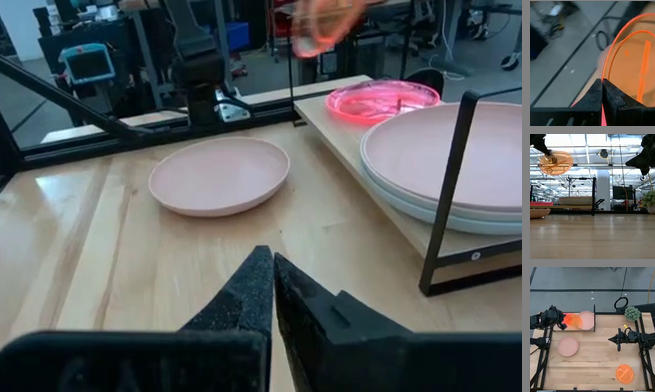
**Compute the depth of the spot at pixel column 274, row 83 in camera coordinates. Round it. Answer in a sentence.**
Seen from the camera, the spot at pixel column 274, row 83 lies at a depth of 3.26 m.

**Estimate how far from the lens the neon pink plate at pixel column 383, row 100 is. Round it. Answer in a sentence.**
Measured from the camera, the neon pink plate at pixel column 383, row 100 is 0.55 m away.

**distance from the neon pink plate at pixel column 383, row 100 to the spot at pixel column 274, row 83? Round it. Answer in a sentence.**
Taking depth into account, the neon pink plate at pixel column 383, row 100 and the spot at pixel column 274, row 83 are 2.86 m apart.

